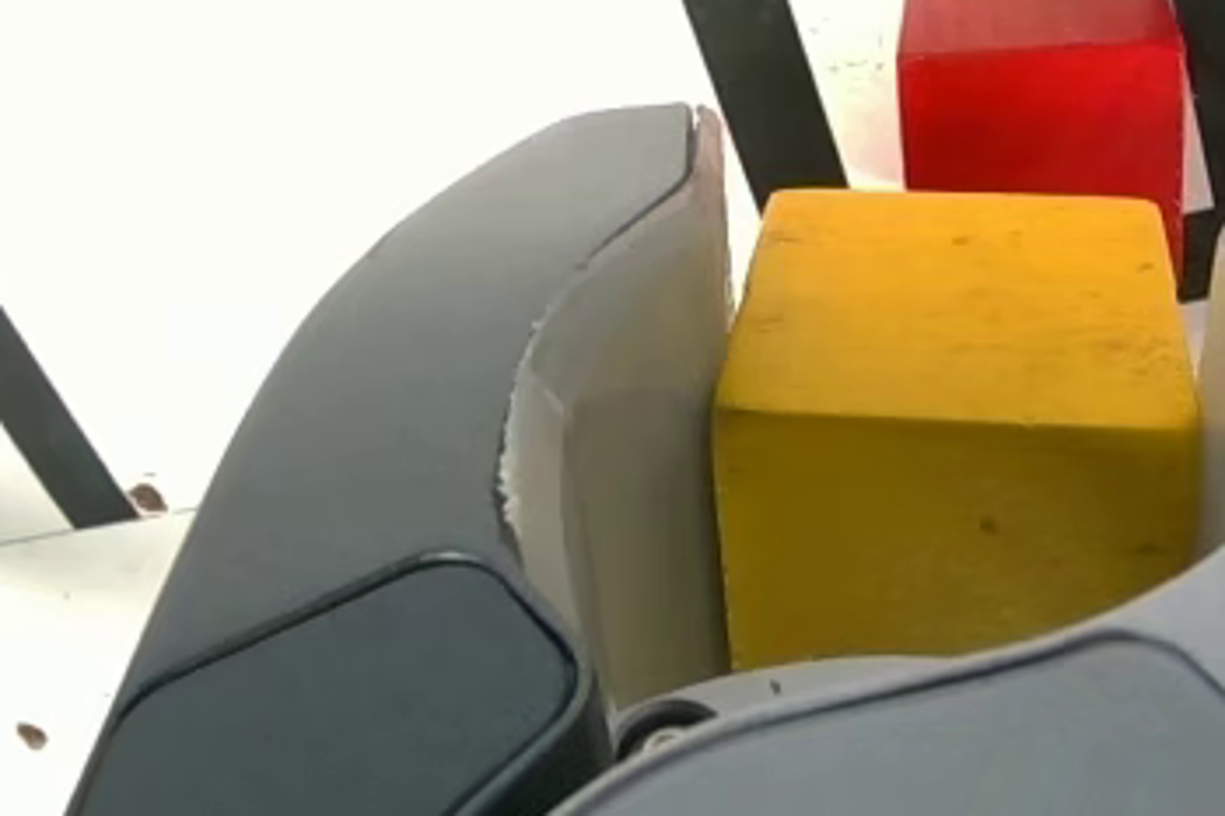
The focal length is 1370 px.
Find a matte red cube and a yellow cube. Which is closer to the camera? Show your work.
Matte red cube: pixel (1044, 71), depth: about 18.7 cm
Yellow cube: pixel (957, 432), depth: about 10.6 cm
Compare the depths: 10.6 < 18.7
Closer to the camera: yellow cube
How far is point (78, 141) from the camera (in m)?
0.274
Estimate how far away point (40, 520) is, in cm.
32.7
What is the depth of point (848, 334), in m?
0.114
